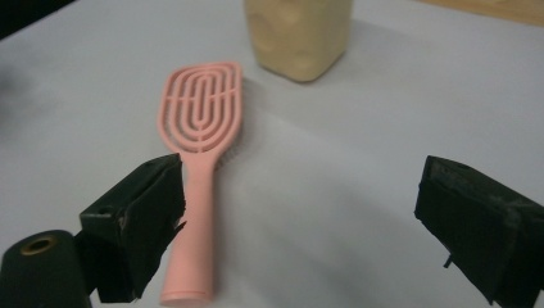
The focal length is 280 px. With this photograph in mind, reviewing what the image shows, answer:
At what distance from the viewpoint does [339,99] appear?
27.0cm

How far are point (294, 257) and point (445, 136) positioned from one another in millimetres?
161

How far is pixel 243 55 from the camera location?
1.072 feet

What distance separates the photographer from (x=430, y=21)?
0.321 metres

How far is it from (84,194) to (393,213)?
0.258 m

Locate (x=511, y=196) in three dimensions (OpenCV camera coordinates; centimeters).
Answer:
(5.7, 1.0, 6.6)

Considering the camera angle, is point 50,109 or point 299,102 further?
point 50,109

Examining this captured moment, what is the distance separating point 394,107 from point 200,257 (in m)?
0.208

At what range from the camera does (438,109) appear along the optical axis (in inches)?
9.80

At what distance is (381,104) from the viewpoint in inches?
10.25

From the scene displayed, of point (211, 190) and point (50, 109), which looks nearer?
point (211, 190)

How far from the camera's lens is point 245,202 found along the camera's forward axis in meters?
0.222

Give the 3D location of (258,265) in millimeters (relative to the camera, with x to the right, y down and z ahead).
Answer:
(-9, 78, 194)

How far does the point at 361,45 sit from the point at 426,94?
0.094 metres

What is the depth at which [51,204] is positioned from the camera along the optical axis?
24.3 centimetres

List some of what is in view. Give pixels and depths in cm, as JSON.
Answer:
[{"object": "hairbrush", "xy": [198, 159], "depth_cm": 22.0}, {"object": "cup", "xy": [298, 35], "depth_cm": 23.5}]

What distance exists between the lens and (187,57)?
1.112 feet

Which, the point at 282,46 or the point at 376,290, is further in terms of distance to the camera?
the point at 282,46
